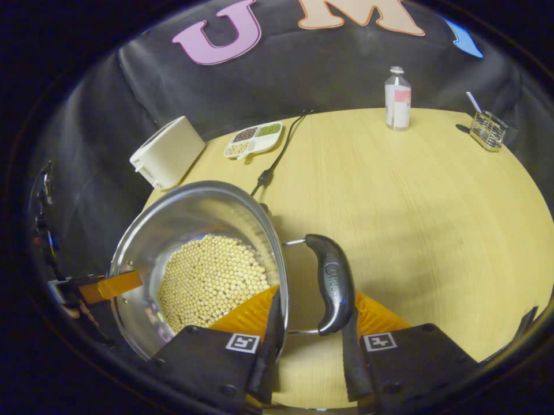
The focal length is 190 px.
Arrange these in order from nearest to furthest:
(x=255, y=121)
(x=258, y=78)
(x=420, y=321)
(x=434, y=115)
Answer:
(x=420, y=321) < (x=434, y=115) < (x=258, y=78) < (x=255, y=121)

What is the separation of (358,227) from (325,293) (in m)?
0.13

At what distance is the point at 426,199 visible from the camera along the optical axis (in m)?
0.19

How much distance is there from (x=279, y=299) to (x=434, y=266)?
0.563ft

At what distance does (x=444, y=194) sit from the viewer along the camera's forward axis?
0.18m

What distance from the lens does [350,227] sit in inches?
8.24

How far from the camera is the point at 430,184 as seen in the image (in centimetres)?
20.4

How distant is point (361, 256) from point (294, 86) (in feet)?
1.90

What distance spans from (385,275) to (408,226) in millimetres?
78

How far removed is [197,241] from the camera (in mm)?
252

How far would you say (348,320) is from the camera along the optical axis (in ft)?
0.28

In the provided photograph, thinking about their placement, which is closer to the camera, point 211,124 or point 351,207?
point 351,207

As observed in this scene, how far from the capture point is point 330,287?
0.10m

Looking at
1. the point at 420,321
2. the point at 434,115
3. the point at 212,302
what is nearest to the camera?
the point at 420,321

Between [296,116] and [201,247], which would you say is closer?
[201,247]

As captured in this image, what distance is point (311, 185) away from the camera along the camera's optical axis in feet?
0.91

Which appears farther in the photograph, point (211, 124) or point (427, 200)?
point (211, 124)

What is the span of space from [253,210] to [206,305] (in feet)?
0.51

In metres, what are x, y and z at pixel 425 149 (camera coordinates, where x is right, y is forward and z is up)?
(0.276, 0.251, 0.132)

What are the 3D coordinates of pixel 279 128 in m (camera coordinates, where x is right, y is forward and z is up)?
(-0.002, 0.416, 0.218)

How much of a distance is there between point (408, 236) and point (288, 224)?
6.08 inches

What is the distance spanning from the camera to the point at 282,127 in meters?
0.45

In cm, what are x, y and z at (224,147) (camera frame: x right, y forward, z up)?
(-15.3, 48.1, 19.0)
